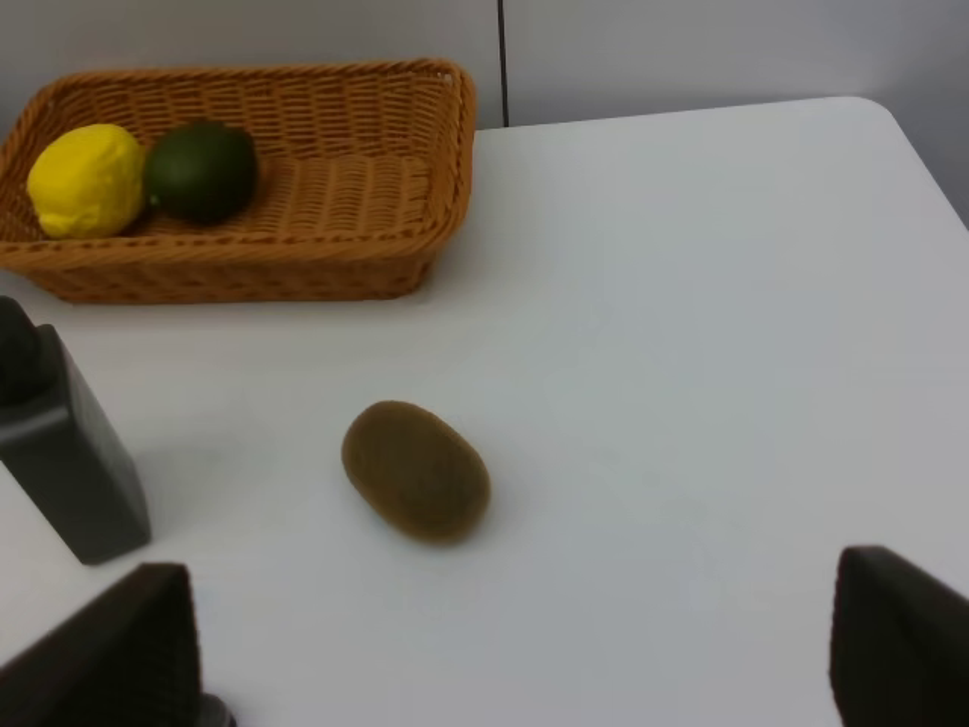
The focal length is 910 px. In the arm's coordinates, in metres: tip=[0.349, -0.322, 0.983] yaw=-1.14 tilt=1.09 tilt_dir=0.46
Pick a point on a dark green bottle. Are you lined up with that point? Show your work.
Dark green bottle: pixel (61, 446)
Going straight down, the gripper lands: below the image
Error right in the image ≈ -0.187 m
Error up in the image ≈ 0.168 m
Image right, in the arm's axes = (cos(yaw), sin(yaw)) = (cos(-1.14), sin(-1.14)) = (0.418, -0.909)
Image up, in the arm's axes = (-sin(yaw), cos(yaw)) = (0.909, 0.418)
Move = error right × image right + error up × image up = -0.187 × (0.418, -0.909) + 0.168 × (0.909, 0.418) = (0.075, 0.240) m
Target = tip + move = (0.349, -0.322) + (0.075, 0.240) = (0.424, -0.082) m
Length of the move = √(0.075² + 0.240²) = 0.251 m
Lined up (within 0.02 m)? 0.251 ≥ 0.02, so no
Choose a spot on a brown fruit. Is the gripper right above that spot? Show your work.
Brown fruit: pixel (417, 471)
Going straight down, the gripper lands: below the image
Error right in the image ≈ -0.045 m
Error up in the image ≈ 0.185 m
Image right, in the arm's axes = (cos(yaw), sin(yaw)) = (cos(-1.14), sin(-1.14)) = (0.418, -0.909)
Image up, in the arm's axes = (-sin(yaw), cos(yaw)) = (0.909, 0.418)
Move = error right × image right + error up × image up = -0.045 × (0.418, -0.909) + 0.185 × (0.909, 0.418) = (0.149, 0.118) m
Target = tip + move = (0.349, -0.322) + (0.149, 0.118) = (0.498, -0.204) m
Length of the move = √(0.149² + 0.118²) = 0.190 m
Lined up (within 0.02 m)? 0.190 ≥ 0.02, so no
